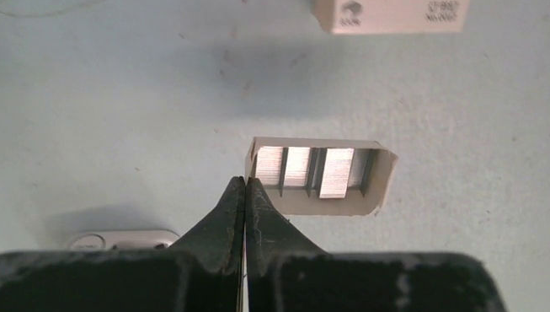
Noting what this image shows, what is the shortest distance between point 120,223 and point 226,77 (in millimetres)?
112

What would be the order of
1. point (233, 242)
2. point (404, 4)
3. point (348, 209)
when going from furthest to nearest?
point (348, 209) → point (404, 4) → point (233, 242)

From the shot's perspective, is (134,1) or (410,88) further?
(410,88)

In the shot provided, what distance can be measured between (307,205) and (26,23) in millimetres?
148

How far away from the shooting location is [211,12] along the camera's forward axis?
158mm

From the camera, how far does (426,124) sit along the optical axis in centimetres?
20.4

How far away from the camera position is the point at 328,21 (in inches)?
5.65

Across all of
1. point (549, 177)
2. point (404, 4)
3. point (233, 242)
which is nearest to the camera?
point (233, 242)

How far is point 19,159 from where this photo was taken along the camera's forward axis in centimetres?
18.2

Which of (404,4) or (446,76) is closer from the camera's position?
(404,4)

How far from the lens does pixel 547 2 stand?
0.18m

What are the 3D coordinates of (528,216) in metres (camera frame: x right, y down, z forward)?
(0.167, 0.040, 0.252)

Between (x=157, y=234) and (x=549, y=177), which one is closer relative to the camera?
(x=157, y=234)

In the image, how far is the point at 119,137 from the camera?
0.18m

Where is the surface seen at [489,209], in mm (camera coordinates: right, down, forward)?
(138, 34, 245)

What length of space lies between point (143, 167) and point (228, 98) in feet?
0.20

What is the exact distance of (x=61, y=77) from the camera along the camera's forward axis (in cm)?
16.3

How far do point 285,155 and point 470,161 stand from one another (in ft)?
0.43

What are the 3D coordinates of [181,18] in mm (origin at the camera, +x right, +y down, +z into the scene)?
(-42, -62, 158)

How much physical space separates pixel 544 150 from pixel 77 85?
0.26 m

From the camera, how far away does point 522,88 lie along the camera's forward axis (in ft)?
0.66

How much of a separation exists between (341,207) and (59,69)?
0.476ft

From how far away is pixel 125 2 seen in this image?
0.495ft
